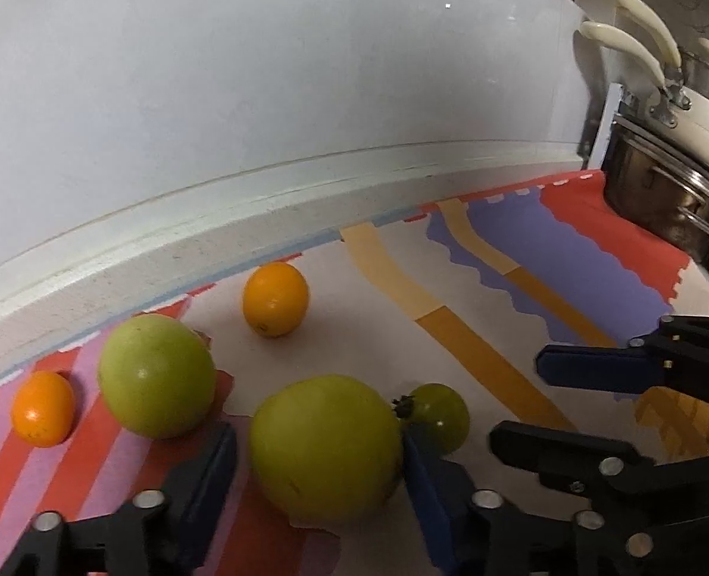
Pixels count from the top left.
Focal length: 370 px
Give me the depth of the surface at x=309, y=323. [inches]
7.3 inches
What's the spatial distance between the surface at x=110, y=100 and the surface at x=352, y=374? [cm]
16.9 centimeters
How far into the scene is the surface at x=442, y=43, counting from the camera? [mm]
208 millimeters
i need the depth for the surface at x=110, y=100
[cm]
12.0 centimeters
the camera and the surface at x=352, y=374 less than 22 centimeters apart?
Yes
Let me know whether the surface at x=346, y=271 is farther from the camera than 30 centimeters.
No
